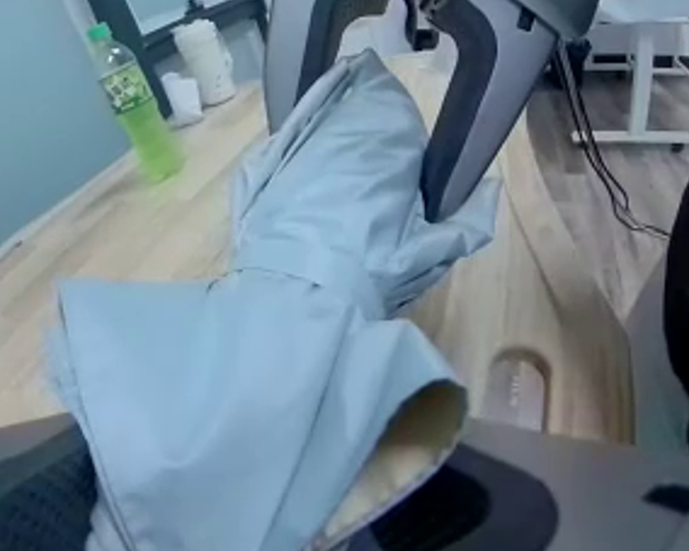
depth of the point at 209,549 ... 6.9 centimetres.
camera-to-point at 253,270 distance ... 11.8 centimetres.
estimated depth of the point at 25,370 ... 26.6 centimetres.
the point at 163,59 depth estimate ... 107.0 centimetres.
farther target (the point at 129,392, the point at 180,239) ... The point at 180,239.
